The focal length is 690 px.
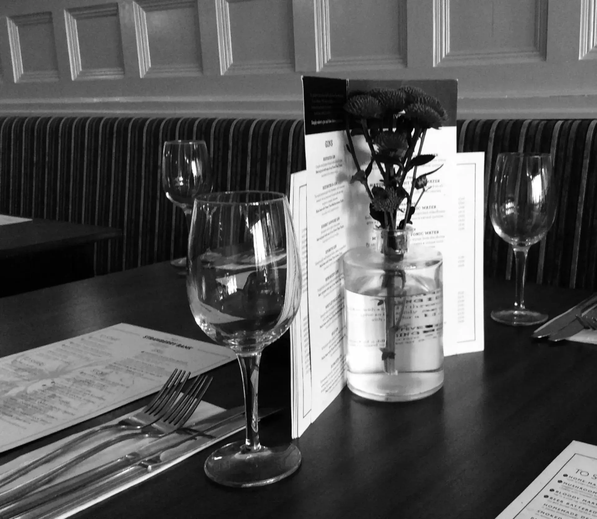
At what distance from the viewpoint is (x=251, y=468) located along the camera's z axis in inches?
21.7

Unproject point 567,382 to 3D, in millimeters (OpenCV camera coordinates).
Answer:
(283, 129, 725)

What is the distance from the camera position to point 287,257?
1.70 feet

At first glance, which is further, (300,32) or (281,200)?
(300,32)

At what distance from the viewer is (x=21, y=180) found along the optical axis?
293cm

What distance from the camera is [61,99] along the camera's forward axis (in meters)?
3.19

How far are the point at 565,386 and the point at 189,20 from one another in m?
2.30

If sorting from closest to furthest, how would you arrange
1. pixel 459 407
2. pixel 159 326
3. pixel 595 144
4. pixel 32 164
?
pixel 459 407, pixel 159 326, pixel 595 144, pixel 32 164

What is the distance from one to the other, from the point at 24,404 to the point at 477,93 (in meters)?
1.66

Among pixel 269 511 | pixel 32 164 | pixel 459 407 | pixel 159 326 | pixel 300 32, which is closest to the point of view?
pixel 269 511

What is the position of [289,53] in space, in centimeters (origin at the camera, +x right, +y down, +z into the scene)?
(-3, -72, 241)

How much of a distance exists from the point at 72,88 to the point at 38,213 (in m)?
0.64

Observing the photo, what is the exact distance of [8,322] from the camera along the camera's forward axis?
1007 mm

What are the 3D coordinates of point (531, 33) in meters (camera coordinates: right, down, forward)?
(0.64, -0.62, 1.90)

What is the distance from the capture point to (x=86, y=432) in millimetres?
612

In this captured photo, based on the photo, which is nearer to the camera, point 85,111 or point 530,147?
point 530,147

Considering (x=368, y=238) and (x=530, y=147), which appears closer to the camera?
(x=368, y=238)

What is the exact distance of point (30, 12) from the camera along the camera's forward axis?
3.15 meters

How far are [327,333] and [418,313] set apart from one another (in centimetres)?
9

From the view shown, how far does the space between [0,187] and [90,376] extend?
253cm

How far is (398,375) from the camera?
2.27ft

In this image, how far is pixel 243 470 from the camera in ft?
1.80

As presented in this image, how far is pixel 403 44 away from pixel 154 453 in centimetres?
182
